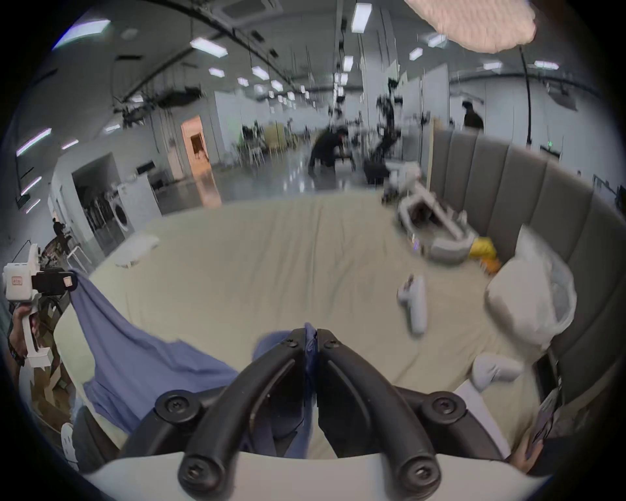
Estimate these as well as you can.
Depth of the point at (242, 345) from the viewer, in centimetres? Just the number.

31.3

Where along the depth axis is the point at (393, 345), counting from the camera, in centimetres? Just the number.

28.7

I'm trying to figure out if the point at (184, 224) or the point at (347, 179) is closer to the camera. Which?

point at (184, 224)

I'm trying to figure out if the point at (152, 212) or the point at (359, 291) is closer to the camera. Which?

point at (359, 291)

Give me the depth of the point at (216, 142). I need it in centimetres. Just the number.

545.5

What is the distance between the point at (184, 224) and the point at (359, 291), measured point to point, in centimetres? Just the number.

93.1

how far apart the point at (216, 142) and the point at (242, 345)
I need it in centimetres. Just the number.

744.8

